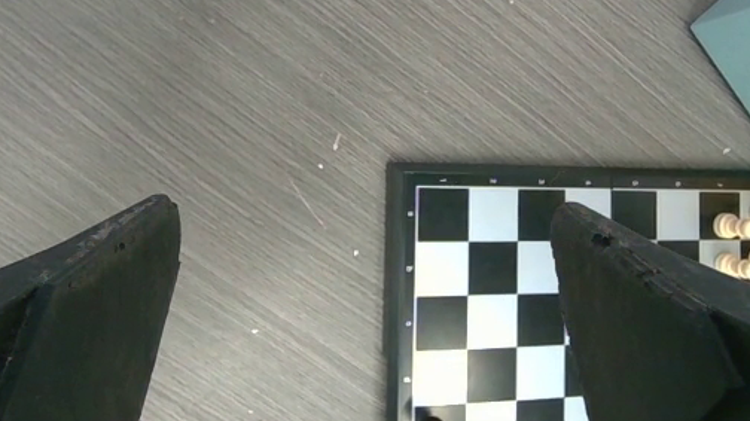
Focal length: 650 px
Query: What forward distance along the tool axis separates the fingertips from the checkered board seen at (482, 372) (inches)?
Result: about 2.2 in
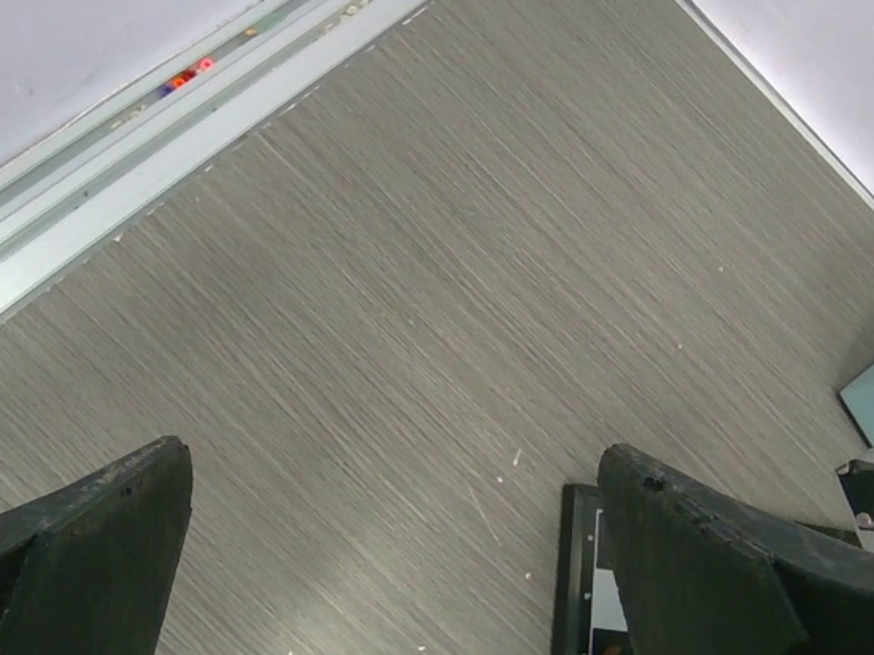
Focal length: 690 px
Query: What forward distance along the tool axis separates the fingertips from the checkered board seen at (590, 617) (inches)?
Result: about 2.3 in
